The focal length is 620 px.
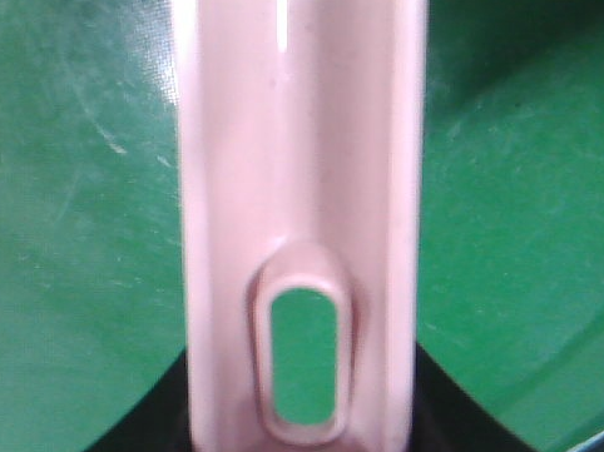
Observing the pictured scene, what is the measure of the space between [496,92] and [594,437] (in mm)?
157

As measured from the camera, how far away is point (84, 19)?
0.173m

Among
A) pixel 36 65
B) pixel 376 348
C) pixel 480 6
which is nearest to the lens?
pixel 376 348

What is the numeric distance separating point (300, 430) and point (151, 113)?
0.119m

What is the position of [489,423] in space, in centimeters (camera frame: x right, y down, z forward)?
(2.5, 2.6, 8.2)

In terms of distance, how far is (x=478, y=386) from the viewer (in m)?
0.239

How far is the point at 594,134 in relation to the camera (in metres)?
0.175

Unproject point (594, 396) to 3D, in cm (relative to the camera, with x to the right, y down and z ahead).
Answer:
(11.0, 6.4, 23.5)

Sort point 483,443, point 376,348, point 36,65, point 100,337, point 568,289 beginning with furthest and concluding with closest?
point 100,337 → point 568,289 → point 36,65 → point 376,348 → point 483,443

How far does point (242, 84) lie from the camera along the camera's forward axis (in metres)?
0.104

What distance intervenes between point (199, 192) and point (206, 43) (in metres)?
0.023

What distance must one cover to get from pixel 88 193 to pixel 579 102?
15.4 cm

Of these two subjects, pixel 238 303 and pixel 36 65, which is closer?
pixel 238 303

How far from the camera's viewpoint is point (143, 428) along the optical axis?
8.2 cm

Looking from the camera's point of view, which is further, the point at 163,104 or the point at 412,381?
the point at 163,104

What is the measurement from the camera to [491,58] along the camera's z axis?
16.6 cm

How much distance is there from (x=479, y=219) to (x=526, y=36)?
5.8cm

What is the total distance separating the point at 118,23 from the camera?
0.564 feet

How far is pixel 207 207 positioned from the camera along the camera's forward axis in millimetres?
97

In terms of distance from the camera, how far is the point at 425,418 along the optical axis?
0.273ft

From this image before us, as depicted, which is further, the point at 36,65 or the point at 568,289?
the point at 568,289

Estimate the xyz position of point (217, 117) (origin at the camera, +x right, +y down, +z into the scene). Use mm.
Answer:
(-14, -18, 101)

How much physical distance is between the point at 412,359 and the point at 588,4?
0.366 feet
